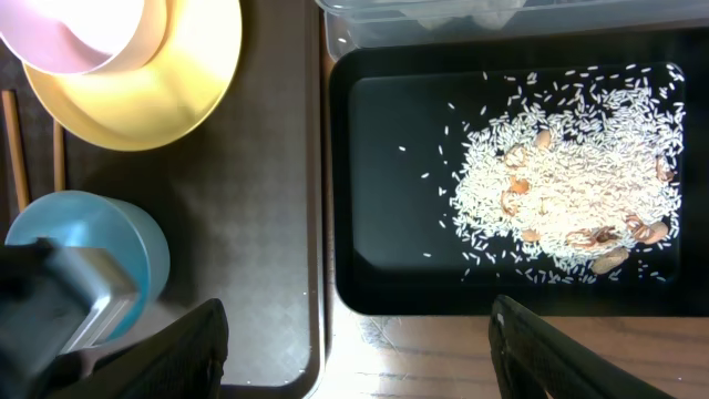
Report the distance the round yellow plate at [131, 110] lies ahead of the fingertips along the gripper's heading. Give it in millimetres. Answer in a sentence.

Measured along the approach axis, the fingertips are short of the round yellow plate at [131, 110] by 230 mm.

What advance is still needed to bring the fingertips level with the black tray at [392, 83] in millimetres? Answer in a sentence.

The forward offset of the black tray at [392, 83] from the gripper's fingertips along the gripper's axis is 222 mm.

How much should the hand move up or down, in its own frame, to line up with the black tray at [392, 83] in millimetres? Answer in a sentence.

The up/down move of the end effector in its own frame that lines it up with the black tray at [392, 83] is 36 mm up.

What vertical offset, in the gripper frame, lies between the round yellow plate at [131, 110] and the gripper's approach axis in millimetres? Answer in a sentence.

The gripper's vertical error to the round yellow plate at [131, 110], expressed in its own frame, is 14 mm up.

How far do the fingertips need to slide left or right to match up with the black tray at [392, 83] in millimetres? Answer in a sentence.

The TCP must translate sideways to align with the black tray at [392, 83], by 31 mm to the right.

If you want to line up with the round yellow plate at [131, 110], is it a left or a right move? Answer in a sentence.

With respect to the fingers, the round yellow plate at [131, 110] is located on the left.

